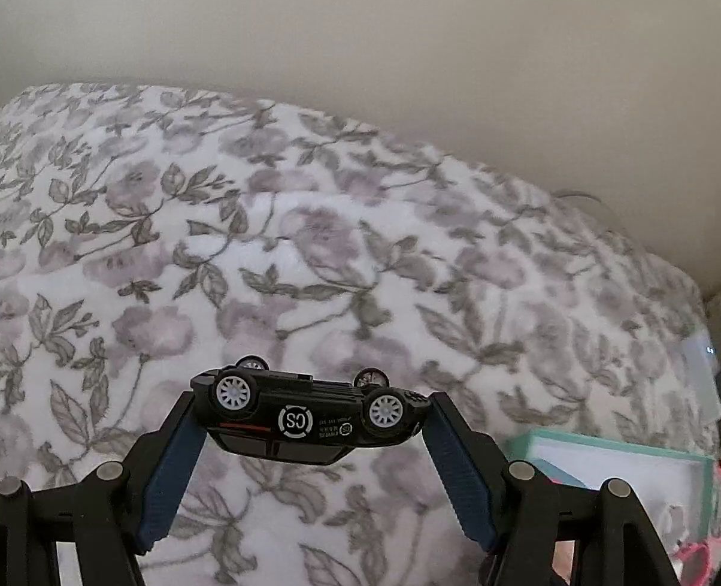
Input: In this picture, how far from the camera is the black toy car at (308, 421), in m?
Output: Roughly 0.091 meters from the viewpoint.
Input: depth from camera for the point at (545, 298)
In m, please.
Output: Approximately 0.317 meters.
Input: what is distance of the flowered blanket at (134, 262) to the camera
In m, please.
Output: Around 0.254 meters.
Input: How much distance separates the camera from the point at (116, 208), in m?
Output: About 0.294 meters.
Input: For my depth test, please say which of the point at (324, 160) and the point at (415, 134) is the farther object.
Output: The more distant is the point at (415, 134).
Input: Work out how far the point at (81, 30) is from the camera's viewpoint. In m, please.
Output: It's 0.362 meters away.
